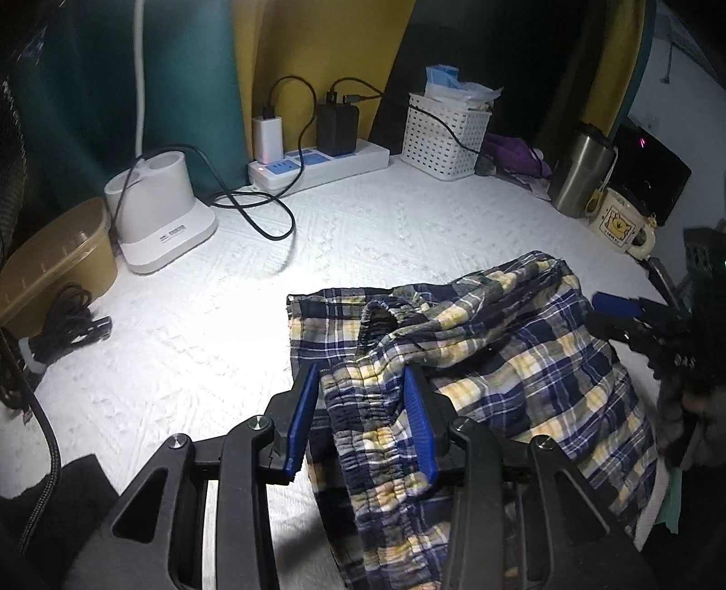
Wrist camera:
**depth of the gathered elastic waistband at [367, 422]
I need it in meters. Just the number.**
0.113

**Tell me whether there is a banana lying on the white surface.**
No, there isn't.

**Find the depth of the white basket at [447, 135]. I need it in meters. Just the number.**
0.308

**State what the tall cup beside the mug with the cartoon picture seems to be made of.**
It seems to be made of brushed metal, probably stainless steel.

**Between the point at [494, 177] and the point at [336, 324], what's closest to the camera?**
point at [336, 324]

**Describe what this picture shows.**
A gripper with blue-padded jaws is over a plaid garment on a white-covered table, with a power strip, a basket, cables, a metal tumbler and a mug around it, and another gripper at the right.

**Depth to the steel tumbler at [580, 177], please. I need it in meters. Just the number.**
0.305

